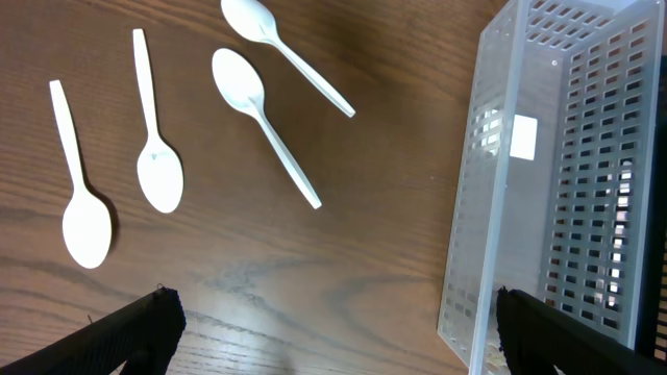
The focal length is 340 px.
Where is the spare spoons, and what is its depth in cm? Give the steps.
Location: (156, 156)
Edge pixels: (136, 29), (166, 213)
Apparent size = sqrt((166 - 136)^2 + (213 - 29)^2) = 186 px
True size: about 17.1 cm
Distance from the camera = focal length * true size / apparent size = 340 * 17.1 / 186 = 31.3 cm
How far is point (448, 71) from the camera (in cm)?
34.9
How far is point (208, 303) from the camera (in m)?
0.302
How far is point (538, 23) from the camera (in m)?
0.327
